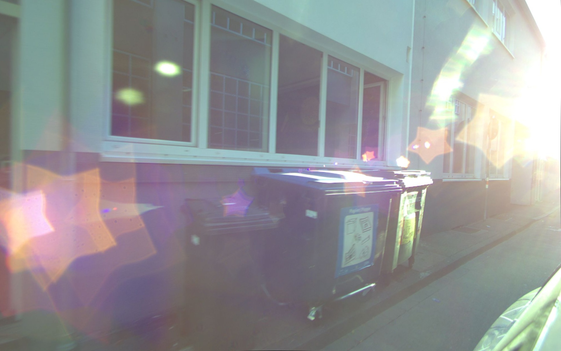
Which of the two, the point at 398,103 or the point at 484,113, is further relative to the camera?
the point at 484,113

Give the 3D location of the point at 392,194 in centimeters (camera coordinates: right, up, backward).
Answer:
(117, -22, -294)

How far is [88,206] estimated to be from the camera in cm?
210

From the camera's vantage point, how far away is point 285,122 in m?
7.55

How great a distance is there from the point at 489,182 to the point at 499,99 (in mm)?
2763

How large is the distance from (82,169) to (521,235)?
29.7 ft

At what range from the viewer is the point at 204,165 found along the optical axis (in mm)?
2675

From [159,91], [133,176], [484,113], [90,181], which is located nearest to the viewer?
[90,181]

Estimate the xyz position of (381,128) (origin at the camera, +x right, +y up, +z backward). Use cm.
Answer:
(196, 78, -543)

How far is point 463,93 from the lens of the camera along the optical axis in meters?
7.18

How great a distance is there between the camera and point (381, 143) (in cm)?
544

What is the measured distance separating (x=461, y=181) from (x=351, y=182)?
19.6ft

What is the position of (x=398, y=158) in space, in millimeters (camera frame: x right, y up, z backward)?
(2205, 234, -5259)

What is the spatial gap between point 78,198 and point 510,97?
12.4m

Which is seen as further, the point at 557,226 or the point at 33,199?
the point at 557,226

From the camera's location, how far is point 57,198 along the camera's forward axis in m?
1.99

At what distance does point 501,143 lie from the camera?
9.78 metres

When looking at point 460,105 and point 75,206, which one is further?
point 460,105

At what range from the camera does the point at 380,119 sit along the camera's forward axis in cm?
536

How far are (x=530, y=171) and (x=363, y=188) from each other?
1596 centimetres

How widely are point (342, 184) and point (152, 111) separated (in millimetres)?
1847

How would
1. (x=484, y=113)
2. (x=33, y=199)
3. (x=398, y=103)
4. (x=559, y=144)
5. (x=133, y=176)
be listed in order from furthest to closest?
1. (x=559, y=144)
2. (x=484, y=113)
3. (x=398, y=103)
4. (x=133, y=176)
5. (x=33, y=199)

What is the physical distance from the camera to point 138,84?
2567 mm
